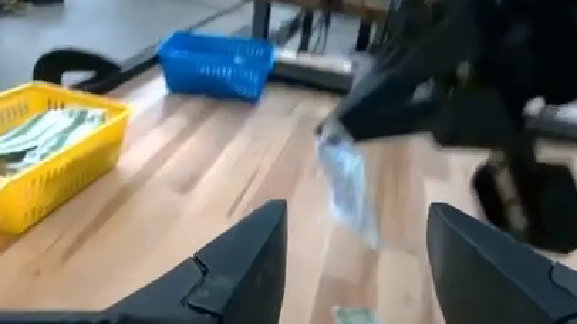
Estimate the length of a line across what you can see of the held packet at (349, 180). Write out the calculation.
Real span ≈ 1.7 cm
Opposite edges: (329, 186), (366, 177)
Span in pixels = √((366 − 329)² + (186 − 177)²) = 38 px
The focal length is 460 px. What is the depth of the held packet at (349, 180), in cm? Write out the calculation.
Distance = focal length × real span ÷ span in pixels = 460 × 1.7 ÷ 38 = 20.6 cm
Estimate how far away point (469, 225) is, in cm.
9.2
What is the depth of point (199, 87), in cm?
62.8
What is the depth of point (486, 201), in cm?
25.2
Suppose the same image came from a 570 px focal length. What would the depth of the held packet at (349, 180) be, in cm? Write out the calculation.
Distance = focal length × real span ÷ span in pixels = 570 × 1.7 ÷ 38 = 25.5 cm
